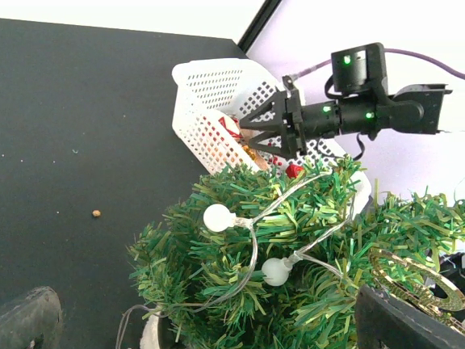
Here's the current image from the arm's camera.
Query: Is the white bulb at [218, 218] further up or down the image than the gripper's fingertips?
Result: up
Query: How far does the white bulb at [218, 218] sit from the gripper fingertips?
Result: 8.1 cm
